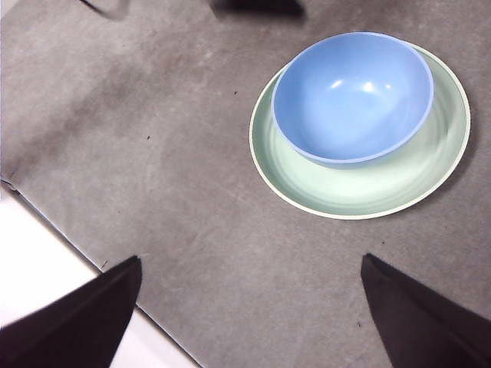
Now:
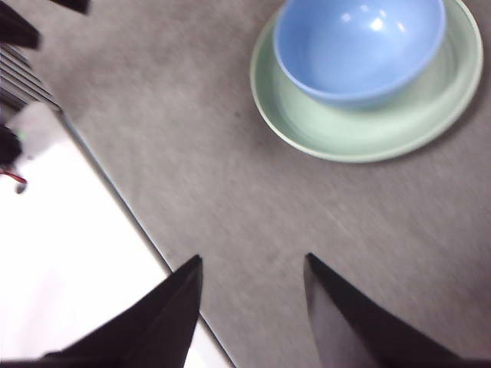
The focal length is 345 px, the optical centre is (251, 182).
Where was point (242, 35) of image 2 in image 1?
[144, 78]
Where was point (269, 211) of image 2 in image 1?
[183, 206]
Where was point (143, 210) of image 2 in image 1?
[77, 234]
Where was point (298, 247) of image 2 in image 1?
[210, 227]
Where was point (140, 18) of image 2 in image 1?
[59, 82]
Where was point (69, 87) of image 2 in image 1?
[3, 149]
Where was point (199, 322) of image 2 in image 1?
[136, 313]
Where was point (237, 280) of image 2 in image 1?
[164, 269]
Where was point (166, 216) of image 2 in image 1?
[97, 233]
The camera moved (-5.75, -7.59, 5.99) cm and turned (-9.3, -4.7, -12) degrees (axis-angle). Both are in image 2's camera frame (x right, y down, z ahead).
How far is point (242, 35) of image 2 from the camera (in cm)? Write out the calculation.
Same point in image 1: (144, 78)
Lens distortion: small
Without the rotation = (144, 78) rotated by (9.3, 4.7, 12) degrees = (199, -2)
Shift in x = 199 - 242 = -43 px
Pixels from centre = 199 - 251 = -52 px
Depth = (focal length * move right - pixels from centre * move ahead) / shift = (345 * (-5.75) - (-52) * 5.99) / (-43) = (-1983.75 - (-311.48)) / (-43) = -1672.27 / (-43) = 38.9 cm
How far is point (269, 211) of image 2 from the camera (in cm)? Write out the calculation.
Same point in image 1: (183, 206)
Lens distortion: small
Without the rotation = (183, 206) rotated by (9.3, 4.7, 12) degrees = (214, 139)
Shift in y = 139 - 211 = -72 px
Pixels from centre = 139 - 182 = -43 px
Depth = (focal length * move down - pixels from centre * move ahead) / shift = (345 * (-7.59) - (-43) * 5.99) / (-72) = (-2618.55 - (-257.57)) / (-72) = -2360.98 / (-72) = 32.8 cm
